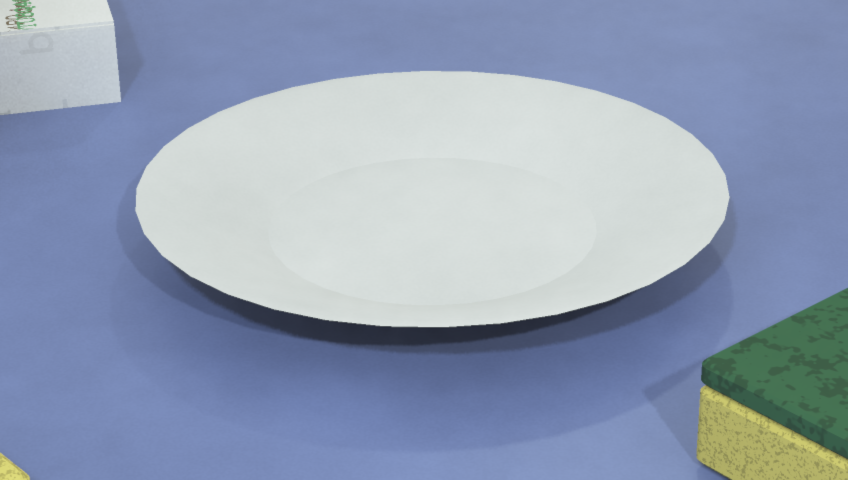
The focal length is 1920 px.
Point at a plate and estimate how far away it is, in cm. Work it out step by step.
Pixel: (432, 199)
Edges: (136, 198), (728, 198)
Size in pixels = 728 - 136 = 592 px
True size ≈ 16.0 cm
Depth = focal length · true size / size in pixels = 1920 · 16.0 / 592 = 51.9 cm
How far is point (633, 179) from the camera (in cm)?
54.8
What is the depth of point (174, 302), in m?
0.509
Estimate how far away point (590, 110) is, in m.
0.580
